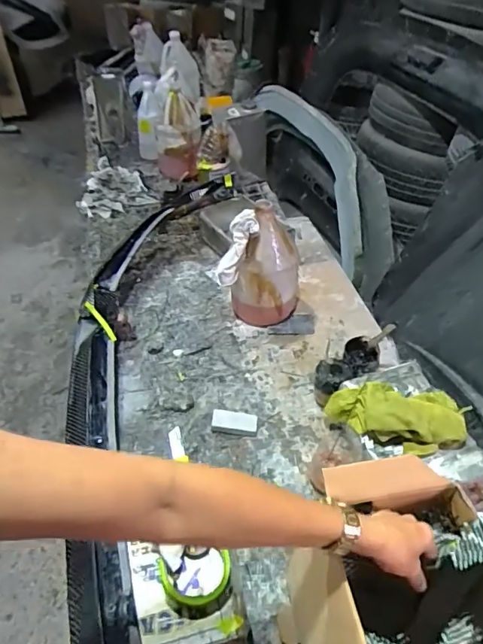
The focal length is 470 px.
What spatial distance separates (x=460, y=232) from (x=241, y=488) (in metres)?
1.60

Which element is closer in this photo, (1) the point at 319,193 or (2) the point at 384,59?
(2) the point at 384,59

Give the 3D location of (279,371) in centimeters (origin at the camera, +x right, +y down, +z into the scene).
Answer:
(8.4, 10.8, 103.3)

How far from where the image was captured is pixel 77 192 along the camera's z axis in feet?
8.96

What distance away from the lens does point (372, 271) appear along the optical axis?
84.94 inches

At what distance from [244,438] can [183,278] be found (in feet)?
1.72

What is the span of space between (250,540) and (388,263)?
1.85 metres

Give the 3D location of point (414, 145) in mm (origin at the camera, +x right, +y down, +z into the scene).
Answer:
(891, -906, 2410)

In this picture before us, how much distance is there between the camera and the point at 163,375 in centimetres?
101.4

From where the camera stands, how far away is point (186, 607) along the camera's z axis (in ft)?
1.90

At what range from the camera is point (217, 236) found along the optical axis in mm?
1351

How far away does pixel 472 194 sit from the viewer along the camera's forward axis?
1.66m

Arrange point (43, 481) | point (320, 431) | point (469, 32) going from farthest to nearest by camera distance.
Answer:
point (469, 32) → point (320, 431) → point (43, 481)

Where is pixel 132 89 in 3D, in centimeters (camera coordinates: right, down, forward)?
(-51.7, -110.3, 223.0)

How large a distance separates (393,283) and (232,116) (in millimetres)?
974

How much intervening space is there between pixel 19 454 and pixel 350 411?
2.034 feet

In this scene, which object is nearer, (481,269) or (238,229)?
(238,229)

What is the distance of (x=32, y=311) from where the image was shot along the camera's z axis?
88.01 inches

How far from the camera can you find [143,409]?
3.106ft

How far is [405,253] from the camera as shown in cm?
191.2

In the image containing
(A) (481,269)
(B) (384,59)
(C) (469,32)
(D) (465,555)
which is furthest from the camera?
(B) (384,59)

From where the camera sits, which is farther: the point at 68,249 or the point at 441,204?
the point at 68,249

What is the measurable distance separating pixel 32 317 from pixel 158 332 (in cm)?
135.6
